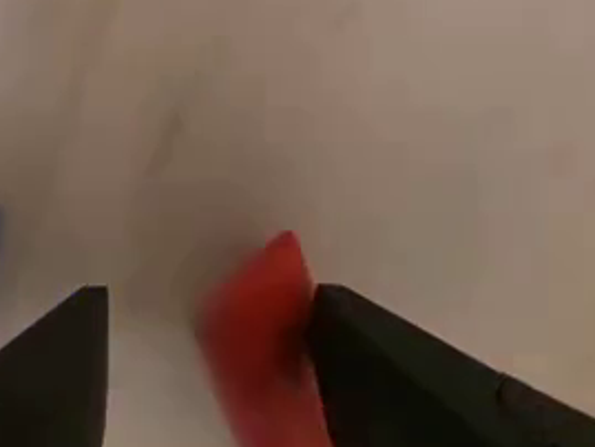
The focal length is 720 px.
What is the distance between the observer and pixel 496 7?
0.11 m

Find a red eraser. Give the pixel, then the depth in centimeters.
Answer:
(270,386), 11.2 centimeters

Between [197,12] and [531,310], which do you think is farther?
[531,310]

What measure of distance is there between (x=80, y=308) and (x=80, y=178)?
0.02 meters

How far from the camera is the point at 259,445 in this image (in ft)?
0.37

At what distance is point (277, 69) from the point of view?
10.3 centimetres

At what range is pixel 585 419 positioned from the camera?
0.243 feet

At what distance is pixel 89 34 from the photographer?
0.09m

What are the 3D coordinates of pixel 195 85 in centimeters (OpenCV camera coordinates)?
(-1.4, -2.0, 10.0)

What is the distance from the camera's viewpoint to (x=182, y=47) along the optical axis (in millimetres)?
98

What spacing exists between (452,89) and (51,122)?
58 millimetres

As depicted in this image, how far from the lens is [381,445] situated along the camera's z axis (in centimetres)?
8.8

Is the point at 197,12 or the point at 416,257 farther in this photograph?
the point at 416,257

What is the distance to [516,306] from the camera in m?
0.12

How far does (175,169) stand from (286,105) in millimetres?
18

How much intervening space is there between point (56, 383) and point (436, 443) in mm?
38

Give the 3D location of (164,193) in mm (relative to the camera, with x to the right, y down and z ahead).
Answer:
(-20, -4, 104)
